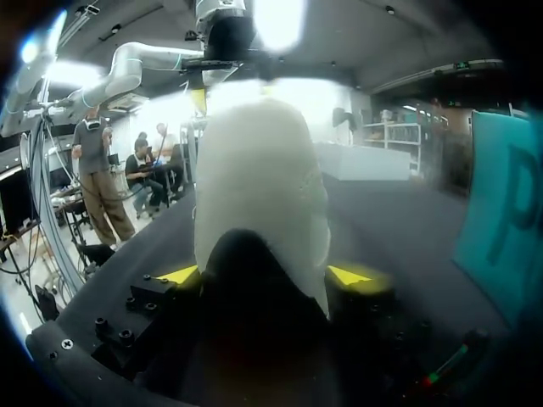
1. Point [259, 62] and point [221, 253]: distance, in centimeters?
28.5 cm
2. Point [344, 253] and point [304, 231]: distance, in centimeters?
9.8 cm
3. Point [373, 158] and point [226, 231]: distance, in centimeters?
51.8 cm
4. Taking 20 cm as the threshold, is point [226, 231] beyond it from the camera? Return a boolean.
false
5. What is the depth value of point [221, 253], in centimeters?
8.6 cm
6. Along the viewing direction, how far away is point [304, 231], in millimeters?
87 mm
